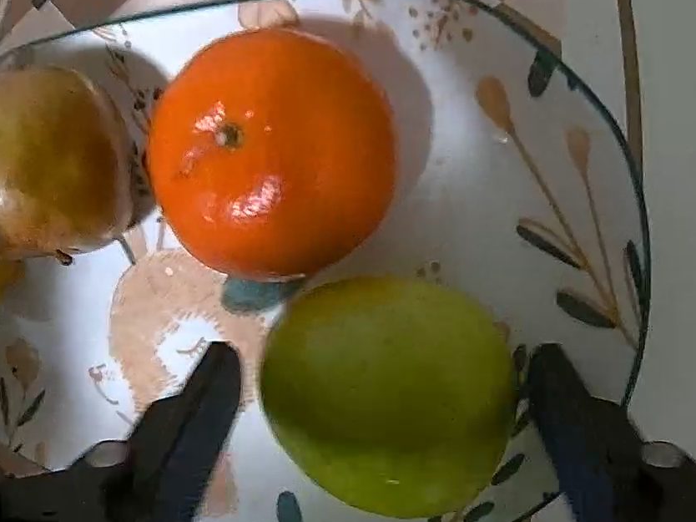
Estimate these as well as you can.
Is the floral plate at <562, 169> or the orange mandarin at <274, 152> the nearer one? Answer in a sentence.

Of the orange mandarin at <274, 152> and the floral plate at <562, 169>, the one nearer the lens is the orange mandarin.

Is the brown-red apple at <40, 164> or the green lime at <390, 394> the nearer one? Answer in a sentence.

Of the green lime at <390, 394> and the brown-red apple at <40, 164>, the one nearer the lens is the green lime.

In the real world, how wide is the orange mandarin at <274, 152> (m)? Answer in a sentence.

The orange mandarin at <274, 152> measures 0.06m across.

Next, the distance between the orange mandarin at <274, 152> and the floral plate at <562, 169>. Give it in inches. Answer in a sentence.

The floral plate at <562, 169> lies at a distance from the orange mandarin at <274, 152> of about 3in.

